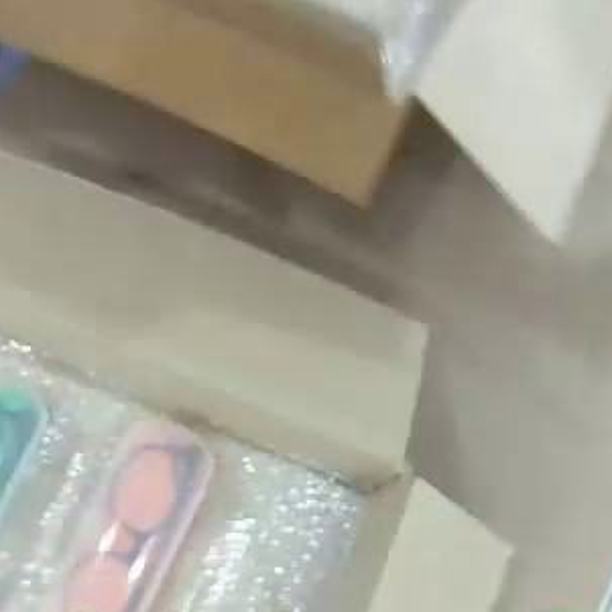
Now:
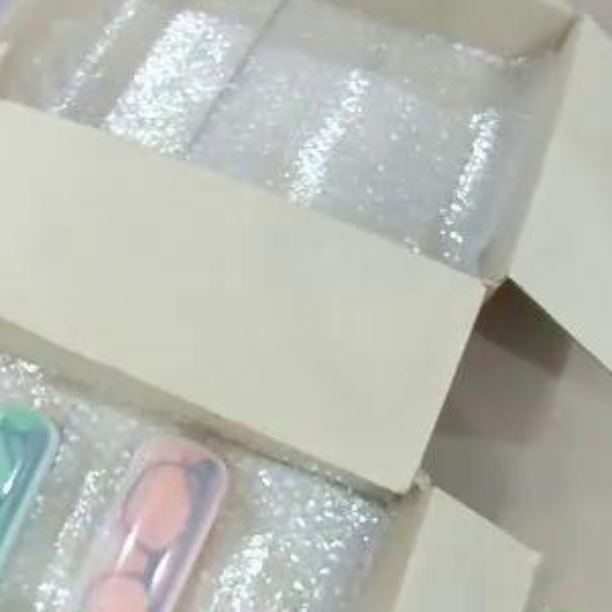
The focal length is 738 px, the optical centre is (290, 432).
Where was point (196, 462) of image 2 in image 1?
[182, 447]
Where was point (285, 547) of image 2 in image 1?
[267, 533]
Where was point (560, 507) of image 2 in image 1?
[531, 503]
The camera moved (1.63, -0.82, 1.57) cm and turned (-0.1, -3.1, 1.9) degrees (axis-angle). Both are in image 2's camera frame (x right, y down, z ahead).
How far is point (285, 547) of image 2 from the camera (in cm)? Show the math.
Match in image 1: (267, 533)
Lens distortion: small
With the camera's turn undone = (267, 533) rotated by (0.1, 3.1, -1.9) degrees = (310, 532)
Parallax in x = 310 - 285 = 25 px
Pixels from centre = 310 - 290 = 20 px
Depth = (focal length * move right - pixels from centre * move ahead) / parallax = (738 * 1.63 - 20 * 1.57) / 25 = (1202.94 - 31.4) / 25 = 1171.54 / 25 = 46.9 cm
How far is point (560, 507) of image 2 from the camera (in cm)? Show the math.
Match in image 1: (531, 503)
Lens distortion: too large to triangulate
Depth by eye: about 48.3 cm
